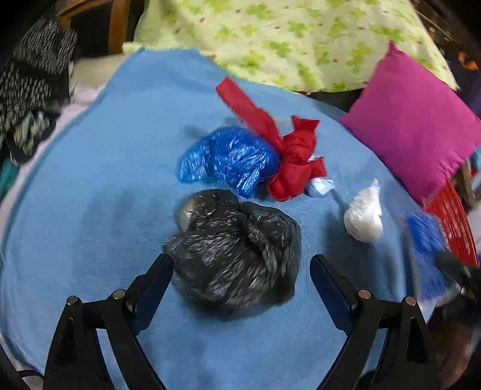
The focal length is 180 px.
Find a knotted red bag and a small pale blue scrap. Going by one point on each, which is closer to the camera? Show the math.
Knotted red bag: pixel (292, 162), depth ≈ 19.3 cm
Small pale blue scrap: pixel (322, 187), depth ≈ 21.4 cm
Depths: 19.3 < 21.4
Closer: knotted red bag
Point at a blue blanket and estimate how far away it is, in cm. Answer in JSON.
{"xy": [90, 186], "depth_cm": 16.9}
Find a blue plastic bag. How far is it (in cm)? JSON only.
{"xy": [228, 159], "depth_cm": 18.3}
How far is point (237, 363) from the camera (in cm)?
10.6
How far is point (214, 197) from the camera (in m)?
0.16
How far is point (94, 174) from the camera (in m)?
0.18
